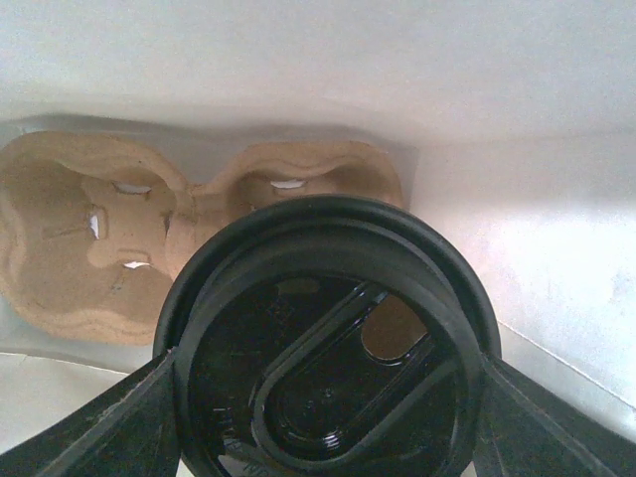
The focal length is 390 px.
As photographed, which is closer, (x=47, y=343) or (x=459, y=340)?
(x=459, y=340)

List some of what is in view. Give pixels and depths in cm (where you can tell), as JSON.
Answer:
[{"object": "white paper bag", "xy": [417, 60]}, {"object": "takeout coffee", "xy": [328, 343], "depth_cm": 8.7}]

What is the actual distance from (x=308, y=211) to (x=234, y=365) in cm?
4.0

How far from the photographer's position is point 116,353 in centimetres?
22.8

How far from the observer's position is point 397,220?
0.314 ft

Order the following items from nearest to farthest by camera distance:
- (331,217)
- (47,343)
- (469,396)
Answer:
(469,396) → (331,217) → (47,343)

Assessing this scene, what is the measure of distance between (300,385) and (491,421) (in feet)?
0.135

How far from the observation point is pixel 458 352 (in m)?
0.082

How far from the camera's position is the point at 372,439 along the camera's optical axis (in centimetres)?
8.6

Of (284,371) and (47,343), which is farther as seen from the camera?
(47,343)

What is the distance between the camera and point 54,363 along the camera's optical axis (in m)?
0.221

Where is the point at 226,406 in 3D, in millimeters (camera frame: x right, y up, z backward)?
(-20, -38, -88)

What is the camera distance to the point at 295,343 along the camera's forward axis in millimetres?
86

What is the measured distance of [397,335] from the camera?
0.286ft

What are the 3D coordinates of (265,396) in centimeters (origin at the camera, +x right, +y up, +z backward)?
(-1.1, -3.4, -8.5)

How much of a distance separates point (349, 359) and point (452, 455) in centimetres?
2.9

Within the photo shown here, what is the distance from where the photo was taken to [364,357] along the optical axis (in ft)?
0.287
